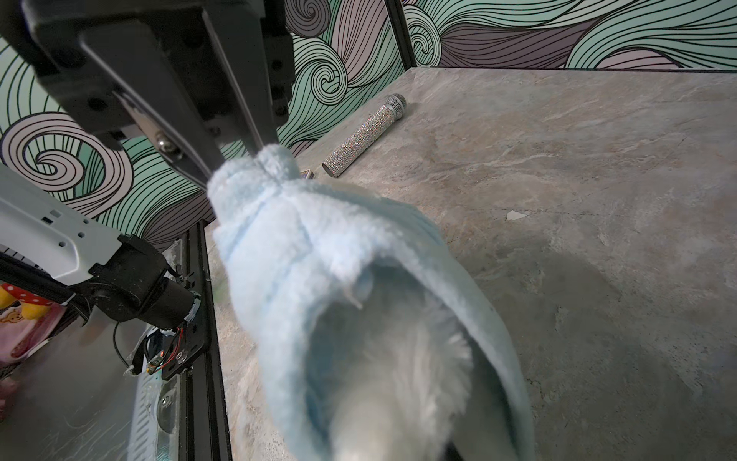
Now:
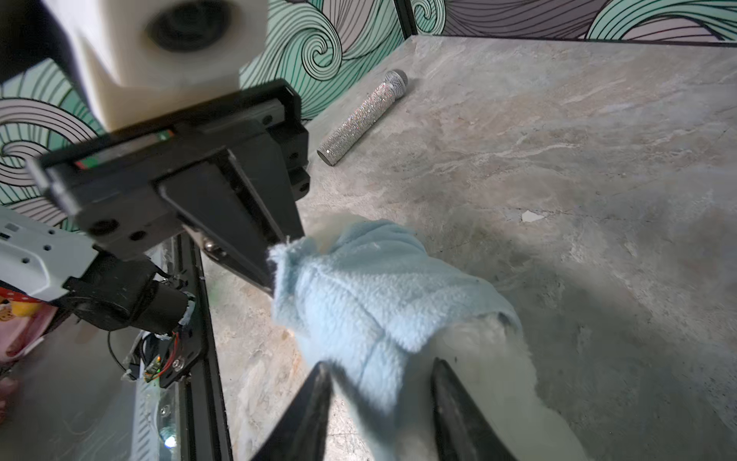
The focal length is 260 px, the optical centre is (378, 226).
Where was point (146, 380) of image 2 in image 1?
[149, 373]
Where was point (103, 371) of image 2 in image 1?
[106, 369]
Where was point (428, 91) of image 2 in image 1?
[425, 113]
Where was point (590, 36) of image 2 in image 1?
[568, 66]
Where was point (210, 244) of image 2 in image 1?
moved
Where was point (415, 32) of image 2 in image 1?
[414, 65]
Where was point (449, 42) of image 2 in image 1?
[444, 72]
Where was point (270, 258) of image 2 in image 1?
moved
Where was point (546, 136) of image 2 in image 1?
[529, 148]
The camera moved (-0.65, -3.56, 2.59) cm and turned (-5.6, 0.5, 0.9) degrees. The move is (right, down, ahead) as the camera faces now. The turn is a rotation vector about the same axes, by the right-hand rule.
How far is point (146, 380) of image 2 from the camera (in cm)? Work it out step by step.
Match in image 1: (149, 373)
Lens distortion: small, but non-square pixels can throw off triangulation
Depth by eye ≈ 35.9 cm
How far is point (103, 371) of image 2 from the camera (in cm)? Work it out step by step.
Match in image 1: (106, 369)
Lens distortion: small, but non-square pixels can throw off triangulation
Depth by eye ≈ 42.6 cm
